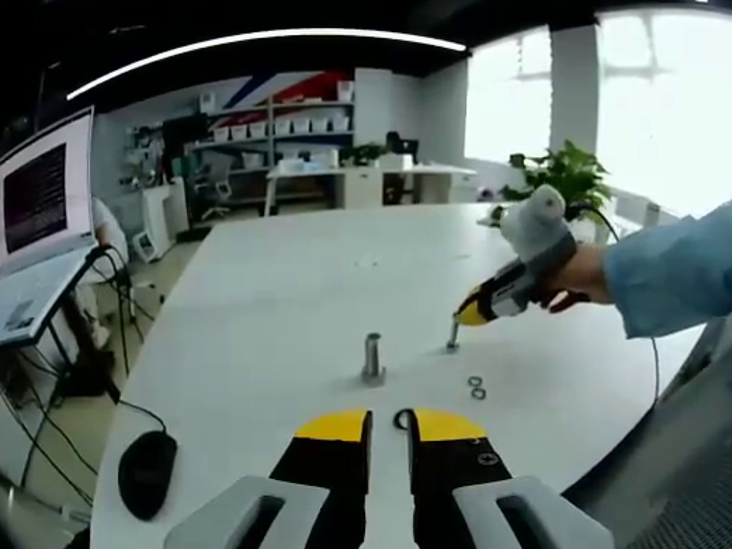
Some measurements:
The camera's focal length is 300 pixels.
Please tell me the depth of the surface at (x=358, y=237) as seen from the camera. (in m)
0.881 m
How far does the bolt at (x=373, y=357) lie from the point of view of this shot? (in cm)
34.5 cm
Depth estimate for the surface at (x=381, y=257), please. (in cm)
73.6 cm
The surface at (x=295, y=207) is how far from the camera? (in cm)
438.6 cm
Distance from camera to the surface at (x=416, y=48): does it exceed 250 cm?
yes
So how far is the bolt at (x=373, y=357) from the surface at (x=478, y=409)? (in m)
0.142 m
